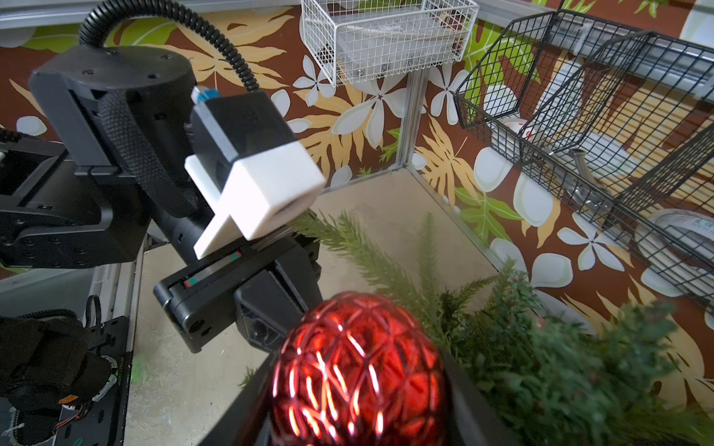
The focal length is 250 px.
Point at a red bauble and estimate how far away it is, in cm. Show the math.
Pixel: (359, 362)
Edges: (273, 368), (444, 368)
Size in the image = 444 − 273 = 171 px
Real size ≈ 4.8 cm
Depth = focal length × real size ÷ size in the image = 250 × 4.8 ÷ 171 = 7.0 cm
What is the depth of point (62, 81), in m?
0.12
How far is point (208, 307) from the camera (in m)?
0.13
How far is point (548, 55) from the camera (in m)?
0.37
